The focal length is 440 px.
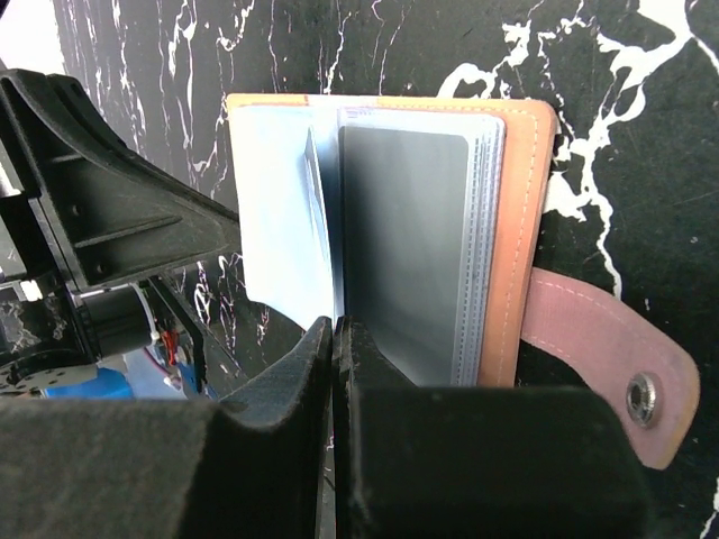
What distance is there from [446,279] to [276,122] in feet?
0.321

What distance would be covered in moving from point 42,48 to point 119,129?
0.775 ft

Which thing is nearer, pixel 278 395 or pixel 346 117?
pixel 278 395

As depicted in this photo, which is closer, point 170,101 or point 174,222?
point 174,222

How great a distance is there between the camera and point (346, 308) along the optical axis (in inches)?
6.84

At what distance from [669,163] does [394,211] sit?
0.231 feet

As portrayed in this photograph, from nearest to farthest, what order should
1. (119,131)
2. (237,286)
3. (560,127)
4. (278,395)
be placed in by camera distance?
(278,395) < (560,127) < (237,286) < (119,131)

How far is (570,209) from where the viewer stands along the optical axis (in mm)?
106

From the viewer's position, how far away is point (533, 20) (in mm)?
101

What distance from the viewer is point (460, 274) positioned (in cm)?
12.1

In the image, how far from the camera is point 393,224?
13.8 cm

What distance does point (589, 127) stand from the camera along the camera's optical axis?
0.098 meters

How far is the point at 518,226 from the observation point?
0.110 metres

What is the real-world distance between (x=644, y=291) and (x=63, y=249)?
224 mm

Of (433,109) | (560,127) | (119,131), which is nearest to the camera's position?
(560,127)

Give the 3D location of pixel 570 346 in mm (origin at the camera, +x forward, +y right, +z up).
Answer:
(110, 53, -18)

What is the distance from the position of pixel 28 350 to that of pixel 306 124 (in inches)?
12.08

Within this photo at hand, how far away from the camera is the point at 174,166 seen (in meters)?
0.307

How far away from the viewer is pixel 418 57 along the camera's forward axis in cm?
12.8

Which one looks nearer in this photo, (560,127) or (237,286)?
(560,127)

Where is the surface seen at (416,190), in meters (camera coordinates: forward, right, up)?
(0.126, 0.016, 0.024)

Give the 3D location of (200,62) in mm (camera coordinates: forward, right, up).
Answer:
(235, -86, 114)

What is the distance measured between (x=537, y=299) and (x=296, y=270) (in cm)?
10.5
